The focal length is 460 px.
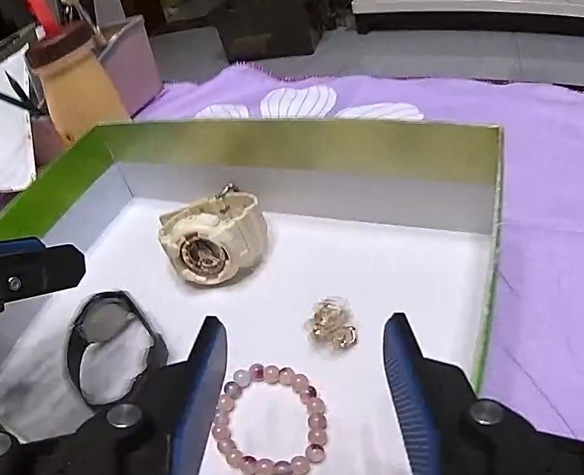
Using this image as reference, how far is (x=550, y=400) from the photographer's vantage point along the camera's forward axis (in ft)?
0.560

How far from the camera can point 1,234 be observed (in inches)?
9.74

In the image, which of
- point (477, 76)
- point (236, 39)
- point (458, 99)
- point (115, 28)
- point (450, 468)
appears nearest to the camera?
point (450, 468)

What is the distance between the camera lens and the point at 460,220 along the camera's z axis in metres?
0.244

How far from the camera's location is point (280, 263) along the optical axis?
0.268 m

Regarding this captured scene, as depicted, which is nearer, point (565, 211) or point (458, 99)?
point (565, 211)

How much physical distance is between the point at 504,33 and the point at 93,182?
167.0 centimetres

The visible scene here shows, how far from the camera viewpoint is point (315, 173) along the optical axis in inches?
10.32

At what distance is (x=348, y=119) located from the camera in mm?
230

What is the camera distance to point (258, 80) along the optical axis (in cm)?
46.0

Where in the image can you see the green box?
(492, 248)

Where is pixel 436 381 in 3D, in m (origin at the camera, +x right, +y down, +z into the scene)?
(0.031, 0.031, 0.091)

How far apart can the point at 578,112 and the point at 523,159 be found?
0.092 metres

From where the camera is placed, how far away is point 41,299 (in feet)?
0.921

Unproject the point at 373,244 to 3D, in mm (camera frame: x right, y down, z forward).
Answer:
(47, 4, 261)

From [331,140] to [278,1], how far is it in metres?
1.531

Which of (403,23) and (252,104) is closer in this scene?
(252,104)

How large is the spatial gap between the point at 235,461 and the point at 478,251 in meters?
0.166
